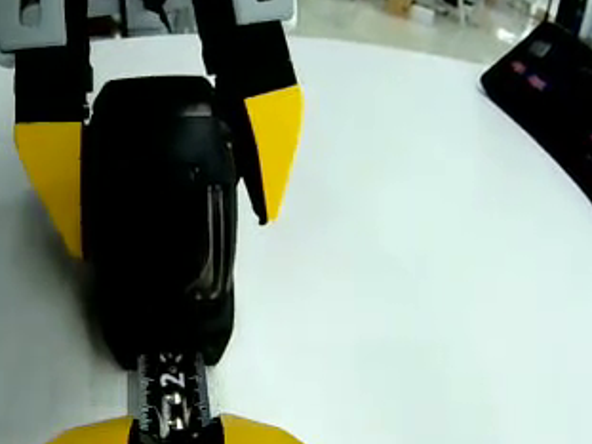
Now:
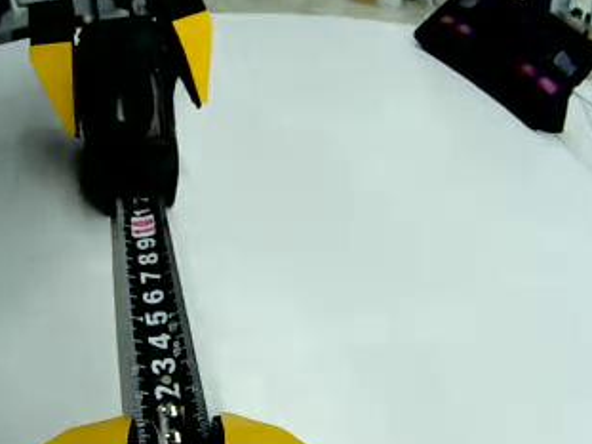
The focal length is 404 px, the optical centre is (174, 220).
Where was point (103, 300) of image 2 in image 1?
out of view
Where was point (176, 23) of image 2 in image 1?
[249, 102]
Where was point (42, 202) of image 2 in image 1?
[41, 328]
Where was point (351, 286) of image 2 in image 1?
out of view
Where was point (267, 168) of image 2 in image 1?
[336, 298]
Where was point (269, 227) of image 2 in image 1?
[335, 400]
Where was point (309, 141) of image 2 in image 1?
[385, 251]
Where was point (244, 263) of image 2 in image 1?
out of view
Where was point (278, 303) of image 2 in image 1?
out of view
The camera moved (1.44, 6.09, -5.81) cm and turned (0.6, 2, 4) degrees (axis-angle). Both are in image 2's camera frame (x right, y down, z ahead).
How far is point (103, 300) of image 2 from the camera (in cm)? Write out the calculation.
In image 1: out of view, so can't triangulate
Depth: about 16.6 cm
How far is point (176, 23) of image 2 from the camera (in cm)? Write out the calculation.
In image 1: (249, 102)
Lens distortion: too large to triangulate
Depth: about 18.5 cm
